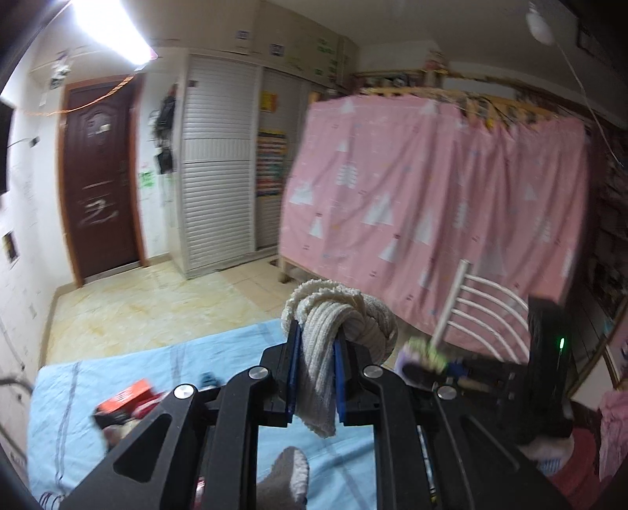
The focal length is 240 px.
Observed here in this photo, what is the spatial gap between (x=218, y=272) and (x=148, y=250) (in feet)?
2.890

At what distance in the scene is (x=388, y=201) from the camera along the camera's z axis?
4.459ft

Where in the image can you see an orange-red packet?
(126, 398)

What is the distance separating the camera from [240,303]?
173.1 cm

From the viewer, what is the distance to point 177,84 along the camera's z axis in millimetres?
1287

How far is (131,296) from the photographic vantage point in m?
1.601

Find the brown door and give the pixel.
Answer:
(100, 173)

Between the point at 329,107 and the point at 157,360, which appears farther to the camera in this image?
the point at 329,107

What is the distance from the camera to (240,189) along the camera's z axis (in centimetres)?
205.8

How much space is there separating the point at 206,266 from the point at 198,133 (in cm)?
118.8

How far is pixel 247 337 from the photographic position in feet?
1.265

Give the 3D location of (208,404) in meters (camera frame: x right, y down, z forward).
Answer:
(-0.036, 0.047, 0.067)

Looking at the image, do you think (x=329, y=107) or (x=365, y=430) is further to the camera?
(x=329, y=107)

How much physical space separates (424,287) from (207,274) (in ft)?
5.994

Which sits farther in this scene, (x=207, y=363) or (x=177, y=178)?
(x=177, y=178)

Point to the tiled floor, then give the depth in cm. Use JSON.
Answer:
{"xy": [157, 302], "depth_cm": 160.4}

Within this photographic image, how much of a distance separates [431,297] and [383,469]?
4.373ft

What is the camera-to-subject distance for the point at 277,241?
2664 mm

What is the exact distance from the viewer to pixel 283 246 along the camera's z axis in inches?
75.45

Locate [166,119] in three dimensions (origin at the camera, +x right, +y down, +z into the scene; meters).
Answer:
(-1.166, -1.153, 1.351)
